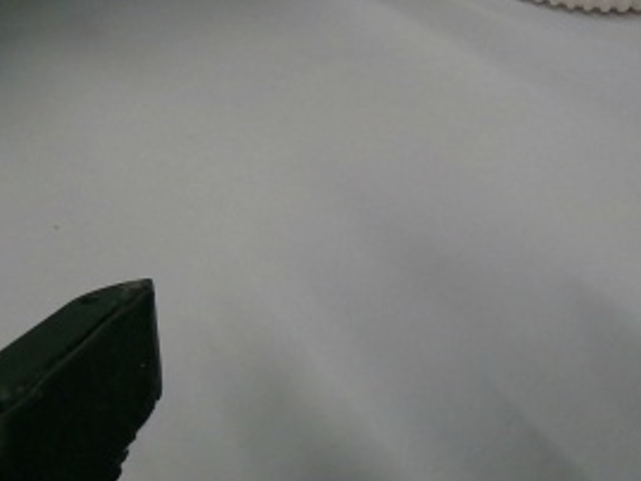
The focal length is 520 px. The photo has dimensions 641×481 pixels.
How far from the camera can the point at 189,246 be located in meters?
0.171

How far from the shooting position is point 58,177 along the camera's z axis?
20.3 cm

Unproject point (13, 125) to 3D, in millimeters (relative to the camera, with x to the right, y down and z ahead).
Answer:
(-129, -48, 228)

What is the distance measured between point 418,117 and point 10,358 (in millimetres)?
159

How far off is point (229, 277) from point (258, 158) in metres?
0.052

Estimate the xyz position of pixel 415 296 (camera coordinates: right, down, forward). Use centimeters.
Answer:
(2.7, 1.6, 14.6)

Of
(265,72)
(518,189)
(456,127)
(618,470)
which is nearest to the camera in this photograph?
(618,470)

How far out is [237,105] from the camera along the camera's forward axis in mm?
213

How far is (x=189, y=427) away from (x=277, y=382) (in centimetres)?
2.5

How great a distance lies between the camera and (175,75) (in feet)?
0.767

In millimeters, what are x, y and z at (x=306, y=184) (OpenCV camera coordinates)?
(-5, -19, 180)

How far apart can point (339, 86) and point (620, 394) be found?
15.0 cm

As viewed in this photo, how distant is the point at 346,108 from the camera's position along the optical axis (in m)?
0.202

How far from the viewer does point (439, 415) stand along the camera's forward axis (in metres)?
0.124

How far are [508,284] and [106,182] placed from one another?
0.479ft

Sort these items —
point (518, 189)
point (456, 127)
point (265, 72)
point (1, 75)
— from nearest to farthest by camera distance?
1. point (518, 189)
2. point (456, 127)
3. point (265, 72)
4. point (1, 75)

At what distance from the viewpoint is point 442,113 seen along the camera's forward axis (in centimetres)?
19.2

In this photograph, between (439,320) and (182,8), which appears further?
(182,8)

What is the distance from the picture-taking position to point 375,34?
0.760ft

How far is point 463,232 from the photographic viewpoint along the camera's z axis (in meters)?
0.157

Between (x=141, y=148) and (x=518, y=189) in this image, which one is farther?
(x=141, y=148)

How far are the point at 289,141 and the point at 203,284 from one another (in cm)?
6.6

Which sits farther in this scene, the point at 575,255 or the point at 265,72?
the point at 265,72
